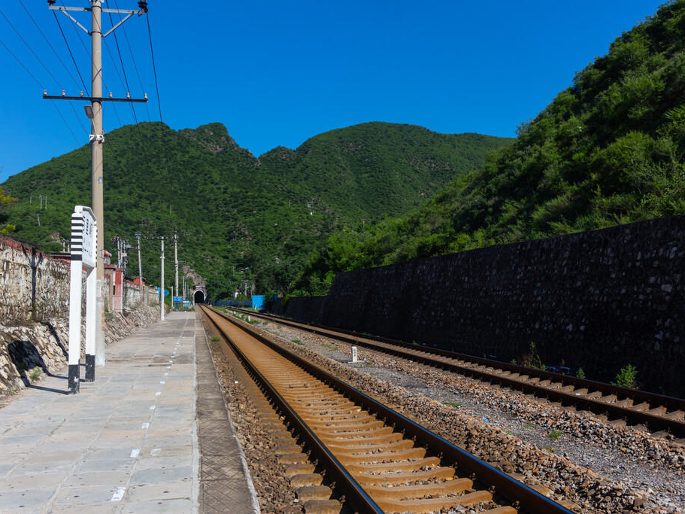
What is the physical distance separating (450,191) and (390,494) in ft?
148

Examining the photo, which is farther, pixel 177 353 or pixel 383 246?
pixel 383 246

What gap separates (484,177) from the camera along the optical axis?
132 feet

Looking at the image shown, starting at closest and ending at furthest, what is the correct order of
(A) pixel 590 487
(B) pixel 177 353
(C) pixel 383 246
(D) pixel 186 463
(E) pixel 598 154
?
(A) pixel 590 487 → (D) pixel 186 463 → (B) pixel 177 353 → (E) pixel 598 154 → (C) pixel 383 246

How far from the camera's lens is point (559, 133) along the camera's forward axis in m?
31.7

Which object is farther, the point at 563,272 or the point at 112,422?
the point at 563,272

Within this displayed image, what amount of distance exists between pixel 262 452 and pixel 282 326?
33741 mm

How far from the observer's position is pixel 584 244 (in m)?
13.2

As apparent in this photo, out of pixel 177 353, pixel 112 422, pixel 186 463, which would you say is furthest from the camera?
pixel 177 353

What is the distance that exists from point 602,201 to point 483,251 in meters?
5.57

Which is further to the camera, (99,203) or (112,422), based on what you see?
(99,203)

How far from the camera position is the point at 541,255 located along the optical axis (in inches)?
598

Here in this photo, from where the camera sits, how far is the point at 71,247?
1119 centimetres

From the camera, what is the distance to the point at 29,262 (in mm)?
15160

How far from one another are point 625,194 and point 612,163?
8.52 feet

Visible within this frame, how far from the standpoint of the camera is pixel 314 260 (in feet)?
221

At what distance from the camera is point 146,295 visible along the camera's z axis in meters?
68.5

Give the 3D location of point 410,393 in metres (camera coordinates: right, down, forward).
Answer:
(1.37, 2.73, 10.60)

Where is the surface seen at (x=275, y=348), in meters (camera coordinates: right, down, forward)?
(-2.63, 3.59, 21.03)

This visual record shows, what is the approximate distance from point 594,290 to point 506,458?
306 inches

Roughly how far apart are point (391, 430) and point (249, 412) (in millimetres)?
3180

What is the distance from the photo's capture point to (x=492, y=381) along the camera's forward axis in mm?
11351

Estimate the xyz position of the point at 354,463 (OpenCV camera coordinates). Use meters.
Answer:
(0.14, 2.31, 5.95)
